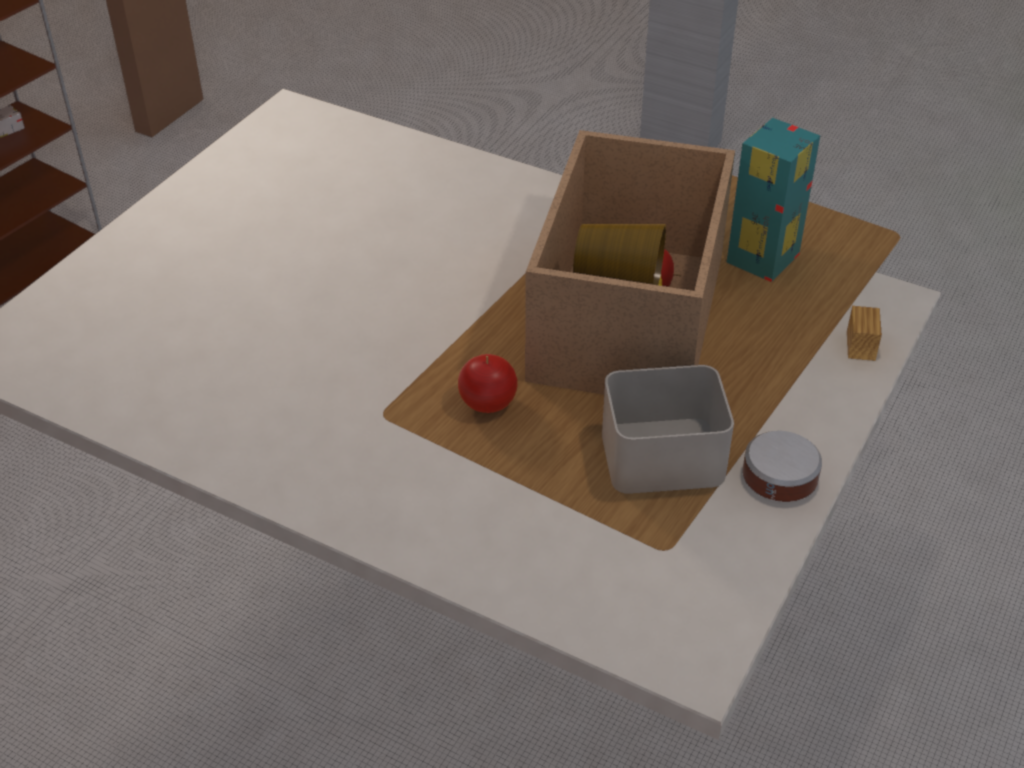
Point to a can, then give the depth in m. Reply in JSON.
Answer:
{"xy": [782, 466], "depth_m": 1.496}

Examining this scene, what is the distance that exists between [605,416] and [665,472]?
9.7 cm

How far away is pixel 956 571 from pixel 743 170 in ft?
3.500

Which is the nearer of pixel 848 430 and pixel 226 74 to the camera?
pixel 848 430

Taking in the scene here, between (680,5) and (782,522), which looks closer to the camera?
(782,522)

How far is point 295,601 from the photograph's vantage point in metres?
2.386

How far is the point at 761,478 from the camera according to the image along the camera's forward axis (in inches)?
58.63

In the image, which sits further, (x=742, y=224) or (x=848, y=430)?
(x=742, y=224)

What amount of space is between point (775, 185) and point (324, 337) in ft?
1.952

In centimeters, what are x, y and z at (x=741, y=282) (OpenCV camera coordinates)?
(30.2, -13.3, 178.7)

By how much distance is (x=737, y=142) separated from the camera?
3.447 m

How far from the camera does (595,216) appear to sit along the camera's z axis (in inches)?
71.58

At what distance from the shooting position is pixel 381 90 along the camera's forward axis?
3.634 m

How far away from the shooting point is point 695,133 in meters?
3.355

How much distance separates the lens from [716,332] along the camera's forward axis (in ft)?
5.624

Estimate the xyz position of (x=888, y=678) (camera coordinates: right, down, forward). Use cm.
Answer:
(62.8, 49.1, 226.6)

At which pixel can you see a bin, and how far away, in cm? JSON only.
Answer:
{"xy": [663, 414], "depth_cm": 158.7}

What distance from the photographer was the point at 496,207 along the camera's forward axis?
75.26 inches

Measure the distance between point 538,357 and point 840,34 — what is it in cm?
259.1
